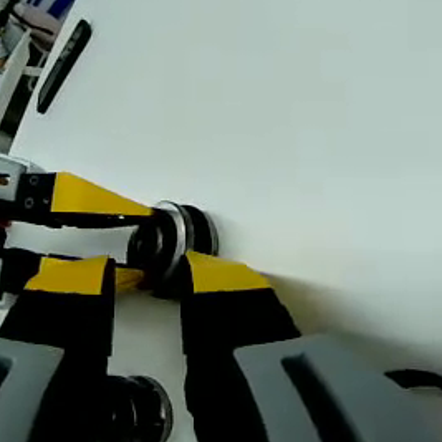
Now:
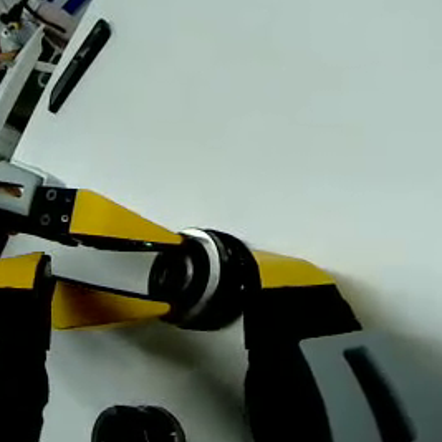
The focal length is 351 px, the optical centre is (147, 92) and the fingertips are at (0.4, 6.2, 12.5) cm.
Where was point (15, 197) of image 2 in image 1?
[2, 186]
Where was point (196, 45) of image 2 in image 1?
[168, 36]
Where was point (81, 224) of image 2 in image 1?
[61, 203]
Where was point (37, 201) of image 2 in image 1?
[21, 187]
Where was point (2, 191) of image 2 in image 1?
out of view
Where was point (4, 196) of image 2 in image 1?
out of view
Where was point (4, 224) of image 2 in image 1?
out of view
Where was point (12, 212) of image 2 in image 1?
[0, 199]
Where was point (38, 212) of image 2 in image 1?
[23, 197]
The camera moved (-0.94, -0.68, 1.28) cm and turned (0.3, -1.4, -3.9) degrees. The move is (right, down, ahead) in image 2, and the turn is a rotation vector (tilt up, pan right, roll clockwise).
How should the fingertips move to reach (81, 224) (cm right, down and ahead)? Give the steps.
Same point in image 1: (61, 203)
Lens distortion: too large to triangulate
Depth ~ 13.2 cm
Right of the camera ~ -2.6 cm
Down from the camera ~ 5.3 cm
Offset = (right, down, depth) - fingertips = (-2.6, 5.3, 13.2) - (0.4, 6.2, 12.5) = (-3.0, -0.9, 0.7) cm
Between the fingers? maybe
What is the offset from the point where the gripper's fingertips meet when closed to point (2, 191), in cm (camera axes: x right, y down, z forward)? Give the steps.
Same point in image 1: out of view, so can't triangulate
Depth ~ 15.5 cm
Right of the camera ~ -7.0 cm
Down from the camera ~ 4.8 cm
Offset = (right, down, depth) - fingertips = (-7.0, 4.8, 15.5) - (0.4, 6.2, 12.5) = (-7.4, -1.4, 3.0) cm
Between the fingers? no
